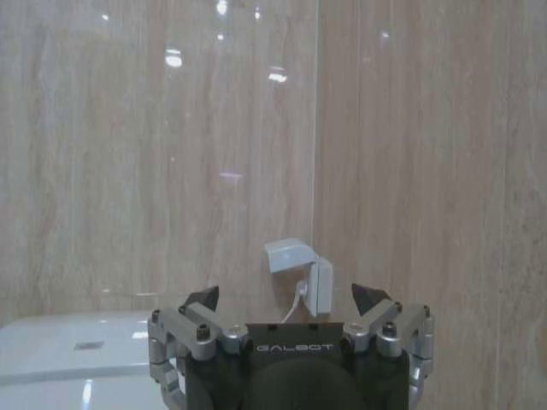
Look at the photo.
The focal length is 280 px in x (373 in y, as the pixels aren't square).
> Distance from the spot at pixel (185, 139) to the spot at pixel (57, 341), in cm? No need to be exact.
41
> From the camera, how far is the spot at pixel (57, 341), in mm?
460
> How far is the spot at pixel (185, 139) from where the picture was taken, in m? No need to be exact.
0.71
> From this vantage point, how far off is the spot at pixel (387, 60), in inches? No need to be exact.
18
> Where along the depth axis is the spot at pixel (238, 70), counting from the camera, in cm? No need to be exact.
74
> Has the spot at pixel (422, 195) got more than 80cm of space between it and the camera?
No.
